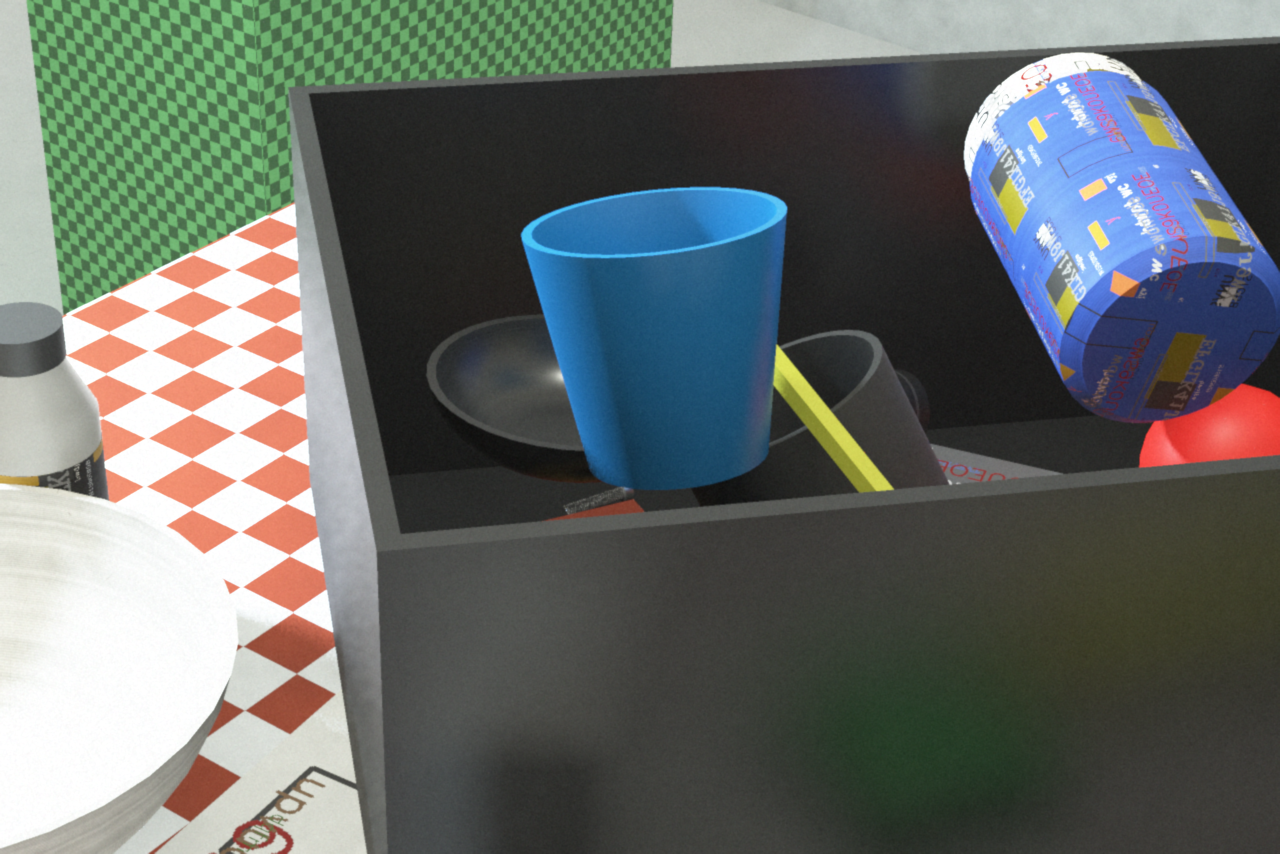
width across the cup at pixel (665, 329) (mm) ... 66
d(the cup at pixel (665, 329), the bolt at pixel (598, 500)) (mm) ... 249
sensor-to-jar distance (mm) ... 733
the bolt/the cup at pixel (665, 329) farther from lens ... bolt
